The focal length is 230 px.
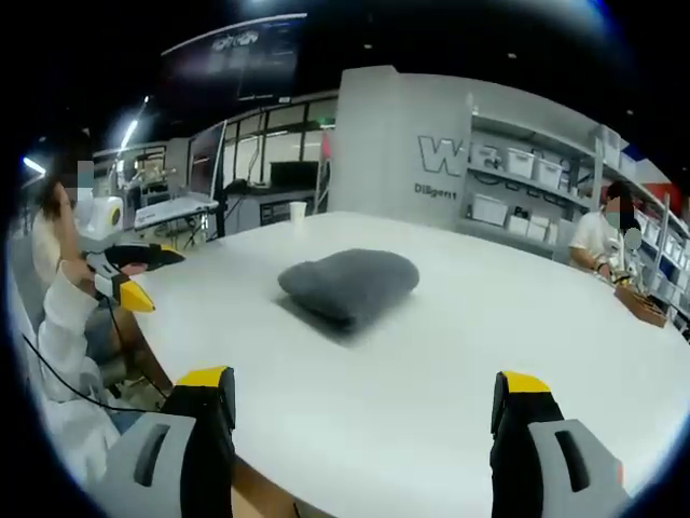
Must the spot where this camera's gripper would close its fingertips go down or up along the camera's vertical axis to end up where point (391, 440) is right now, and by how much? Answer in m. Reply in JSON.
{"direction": "down", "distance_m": 0.103}

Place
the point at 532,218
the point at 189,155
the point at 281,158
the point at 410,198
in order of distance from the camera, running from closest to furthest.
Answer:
the point at 532,218 → the point at 410,198 → the point at 281,158 → the point at 189,155

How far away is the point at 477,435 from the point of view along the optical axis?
0.16 metres

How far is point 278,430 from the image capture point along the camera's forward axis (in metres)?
0.16

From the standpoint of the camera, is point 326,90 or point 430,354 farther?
point 326,90

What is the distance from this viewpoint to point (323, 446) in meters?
0.15

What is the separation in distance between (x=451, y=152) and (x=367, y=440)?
9.450 feet

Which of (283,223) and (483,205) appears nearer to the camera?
(283,223)

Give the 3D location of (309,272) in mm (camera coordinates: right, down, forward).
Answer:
(-73, 6, 359)

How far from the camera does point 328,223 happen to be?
3.133 ft

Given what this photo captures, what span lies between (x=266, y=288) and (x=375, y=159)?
2.71m

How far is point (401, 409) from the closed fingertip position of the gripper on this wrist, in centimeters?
12.1

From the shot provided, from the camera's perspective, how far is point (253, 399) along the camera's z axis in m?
0.19

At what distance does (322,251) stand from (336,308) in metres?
0.35

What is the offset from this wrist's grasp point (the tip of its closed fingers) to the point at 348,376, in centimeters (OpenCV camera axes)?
(-1.9, 6.7, 11.3)

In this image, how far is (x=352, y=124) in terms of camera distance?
2573 millimetres

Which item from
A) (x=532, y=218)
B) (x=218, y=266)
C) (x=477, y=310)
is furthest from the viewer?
(x=532, y=218)

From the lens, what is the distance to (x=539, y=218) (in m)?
1.81

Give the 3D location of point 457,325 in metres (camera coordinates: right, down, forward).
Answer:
(0.171, 0.095, 0.349)

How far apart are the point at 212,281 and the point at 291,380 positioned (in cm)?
30.4

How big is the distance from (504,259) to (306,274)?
0.78 metres

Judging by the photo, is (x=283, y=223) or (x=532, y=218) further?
(x=532, y=218)

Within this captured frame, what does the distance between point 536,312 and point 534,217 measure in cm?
217.3

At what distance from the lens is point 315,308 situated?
0.32 metres

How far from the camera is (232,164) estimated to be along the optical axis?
4.33 meters

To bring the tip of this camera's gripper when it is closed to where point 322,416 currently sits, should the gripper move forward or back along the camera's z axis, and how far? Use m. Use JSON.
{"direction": "forward", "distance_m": 0.059}

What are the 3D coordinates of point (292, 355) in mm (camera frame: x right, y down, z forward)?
(-78, 107, 261)
